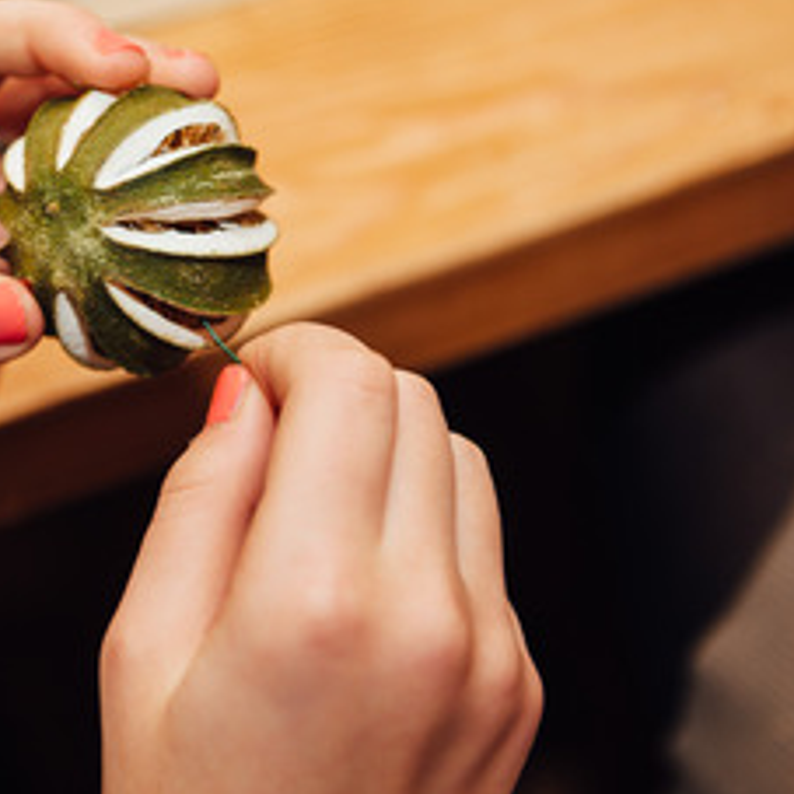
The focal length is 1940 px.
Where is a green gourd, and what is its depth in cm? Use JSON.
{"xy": [138, 225], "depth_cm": 32.9}
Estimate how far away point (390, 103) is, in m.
0.475
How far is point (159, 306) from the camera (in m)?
0.335
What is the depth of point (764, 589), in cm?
47.0
